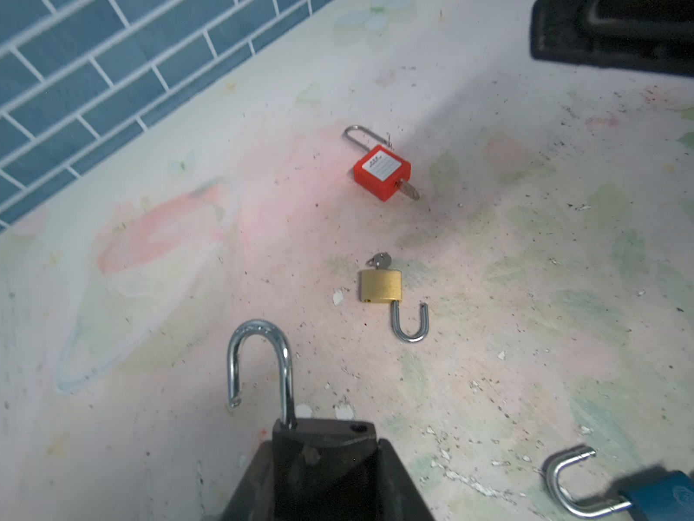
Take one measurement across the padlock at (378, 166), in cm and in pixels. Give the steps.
True size ≈ 4.5 cm
Edge pixels: (360, 184), (393, 153)
Size in the image = √((393 - 360)² + (184 - 153)²) = 45 px
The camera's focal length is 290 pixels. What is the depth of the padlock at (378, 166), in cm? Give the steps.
Depth = focal length · true size / size in the image = 290 · 4.5 / 45 = 29.0 cm
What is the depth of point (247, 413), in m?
0.245
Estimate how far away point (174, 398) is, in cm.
26.4
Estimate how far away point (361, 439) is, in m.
0.085
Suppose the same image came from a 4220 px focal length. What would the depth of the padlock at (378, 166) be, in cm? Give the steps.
Depth = focal length · true size / size in the image = 4220 · 4.5 / 45 = 422.0 cm
